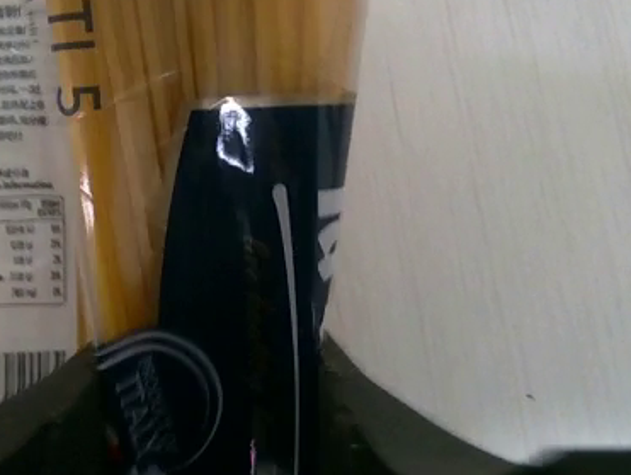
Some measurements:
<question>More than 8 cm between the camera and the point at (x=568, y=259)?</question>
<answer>Yes</answer>
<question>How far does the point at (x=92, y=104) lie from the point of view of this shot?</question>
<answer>About 9.8 cm</answer>
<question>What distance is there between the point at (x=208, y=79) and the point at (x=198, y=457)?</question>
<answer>About 6.0 cm</answer>
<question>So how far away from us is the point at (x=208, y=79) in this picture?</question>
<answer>About 9.9 cm</answer>
